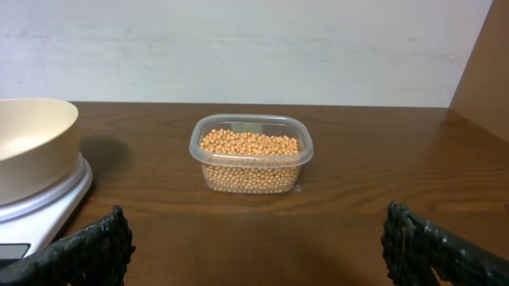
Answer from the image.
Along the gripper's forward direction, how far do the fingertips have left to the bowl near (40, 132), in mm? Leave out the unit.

247

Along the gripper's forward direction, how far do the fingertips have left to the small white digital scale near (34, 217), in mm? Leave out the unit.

143

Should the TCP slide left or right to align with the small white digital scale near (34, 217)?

left

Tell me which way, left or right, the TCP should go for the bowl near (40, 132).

left

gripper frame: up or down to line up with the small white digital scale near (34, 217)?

down

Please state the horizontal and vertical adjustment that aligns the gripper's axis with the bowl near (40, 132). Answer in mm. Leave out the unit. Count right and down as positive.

[-290, 61]

